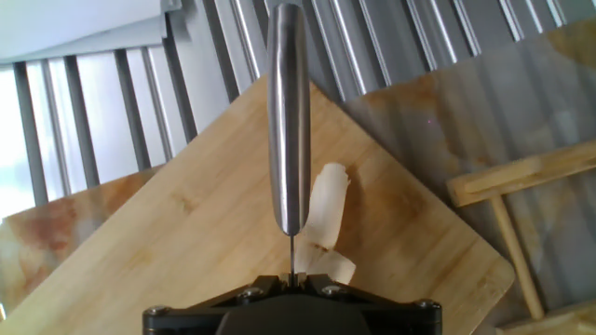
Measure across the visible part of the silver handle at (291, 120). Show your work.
Physical span ≈ 1.5 cm
Edge pixels: (269, 120), (309, 120)
Span in the image = 309 - 269 = 40 px
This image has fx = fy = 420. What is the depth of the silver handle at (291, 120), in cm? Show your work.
Distance from the camera = focal length × physical span / span in the image = 420 × 1.5 / 40 = 15.8 cm
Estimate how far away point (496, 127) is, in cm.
33.8
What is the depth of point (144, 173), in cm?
32.3
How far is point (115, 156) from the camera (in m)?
0.327
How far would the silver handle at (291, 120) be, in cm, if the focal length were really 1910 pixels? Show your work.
Distance from the camera = focal length × physical span / span in the image = 1910 × 1.5 / 40 = 71.6 cm
